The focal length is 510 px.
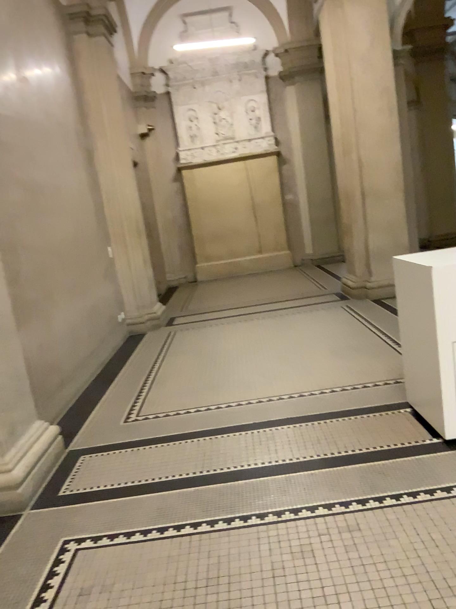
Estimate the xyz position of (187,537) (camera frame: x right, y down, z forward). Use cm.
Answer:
(-19, 107, 232)

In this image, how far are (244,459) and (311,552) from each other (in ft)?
3.02

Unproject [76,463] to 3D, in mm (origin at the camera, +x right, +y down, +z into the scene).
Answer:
(-968, 1019, 3227)

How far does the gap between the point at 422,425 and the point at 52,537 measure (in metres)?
2.12

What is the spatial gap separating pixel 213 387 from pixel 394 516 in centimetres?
223

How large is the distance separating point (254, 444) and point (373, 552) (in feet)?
3.94

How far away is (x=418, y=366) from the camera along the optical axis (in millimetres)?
3021

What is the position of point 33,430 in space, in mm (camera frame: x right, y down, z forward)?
(-1221, 797, 3180)

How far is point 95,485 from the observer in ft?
9.63

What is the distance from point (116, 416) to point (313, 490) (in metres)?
1.94

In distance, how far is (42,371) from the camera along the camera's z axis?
403cm

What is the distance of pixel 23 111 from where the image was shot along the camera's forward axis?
4312 millimetres

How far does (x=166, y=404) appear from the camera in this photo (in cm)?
406

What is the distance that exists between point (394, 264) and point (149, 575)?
210 centimetres

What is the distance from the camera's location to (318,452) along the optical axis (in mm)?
2986

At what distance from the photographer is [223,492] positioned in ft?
8.67

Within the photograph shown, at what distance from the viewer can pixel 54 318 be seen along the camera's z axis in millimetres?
4430

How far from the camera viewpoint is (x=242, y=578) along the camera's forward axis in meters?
2.04
